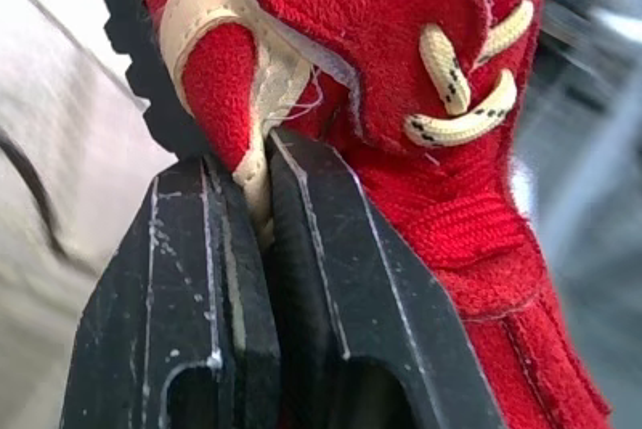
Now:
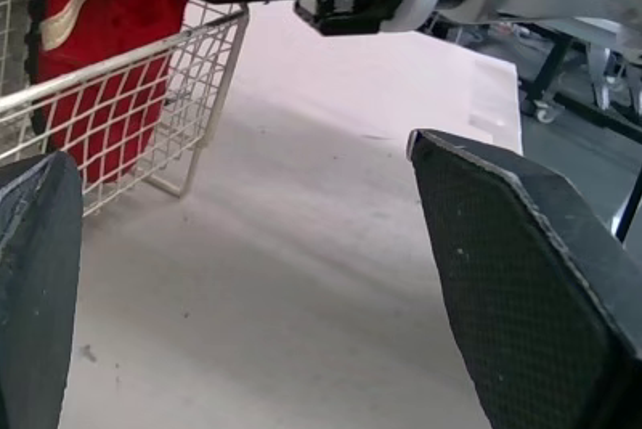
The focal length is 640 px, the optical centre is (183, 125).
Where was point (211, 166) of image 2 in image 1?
hidden
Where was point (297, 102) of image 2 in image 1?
hidden
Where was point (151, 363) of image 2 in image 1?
out of view
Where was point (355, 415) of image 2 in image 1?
out of view
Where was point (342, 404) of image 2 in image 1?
out of view
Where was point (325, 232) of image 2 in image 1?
hidden
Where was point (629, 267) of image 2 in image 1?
on the gripper
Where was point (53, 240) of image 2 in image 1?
on the gripper
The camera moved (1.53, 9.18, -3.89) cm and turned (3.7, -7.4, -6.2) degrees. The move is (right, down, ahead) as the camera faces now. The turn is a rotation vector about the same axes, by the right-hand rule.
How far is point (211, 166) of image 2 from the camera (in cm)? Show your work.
In image 1: hidden, so can't triangulate
Depth by eye ≈ 36.0 cm
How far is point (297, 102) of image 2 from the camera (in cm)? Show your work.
In image 1: hidden, so can't triangulate
Depth by eye ≈ 47.0 cm
